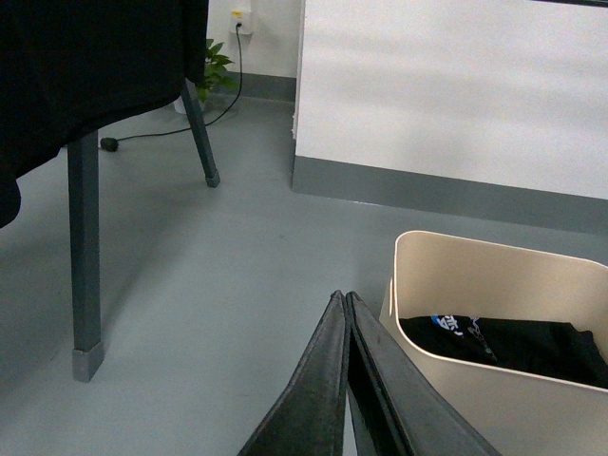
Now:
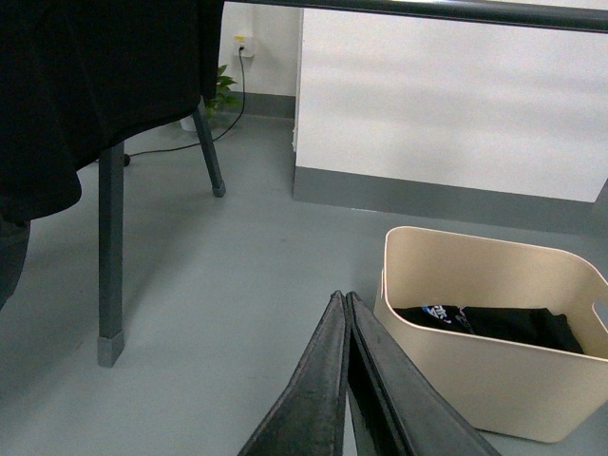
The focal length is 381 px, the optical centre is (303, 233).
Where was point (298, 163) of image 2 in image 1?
[298, 152]
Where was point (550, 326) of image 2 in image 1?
[574, 344]
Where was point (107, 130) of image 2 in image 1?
[65, 122]
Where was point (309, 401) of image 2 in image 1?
on the gripper
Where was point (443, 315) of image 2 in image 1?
[454, 327]
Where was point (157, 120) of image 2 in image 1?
[130, 108]
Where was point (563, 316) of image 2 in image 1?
[589, 333]
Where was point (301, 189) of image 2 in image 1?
[301, 180]
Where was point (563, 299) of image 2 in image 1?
[590, 313]
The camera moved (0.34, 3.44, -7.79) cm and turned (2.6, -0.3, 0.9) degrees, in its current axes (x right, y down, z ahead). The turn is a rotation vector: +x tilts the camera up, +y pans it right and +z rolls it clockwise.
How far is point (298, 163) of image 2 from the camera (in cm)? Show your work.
Match in image 1: (298, 152)
Lens distortion: small
Without the rotation = (298, 152) rotated by (-2.6, 0.3, -0.9) degrees = (299, 170)
Disparity in y = 170 − 163 = 7 px, too small to triangulate
Depth ≈ 115.2 cm
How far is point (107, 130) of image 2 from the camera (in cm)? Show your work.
Match in image 1: (65, 122)
Lens distortion: small
Without the rotation = (65, 122) rotated by (-2.6, 0.3, -0.9) degrees = (69, 145)
Disparity in x = 69 − 107 = -38 px
Pixels from centre = 69 − 303 = -234 px
Depth = (focal length × move right − pixels from centre × move ahead) / disparity = (381 × 0.34 − (-234) × (-7.79)) / (-38) = (129.54 − 1822.86) / (-38) = -1693.32 / (-38) = 44.6 cm
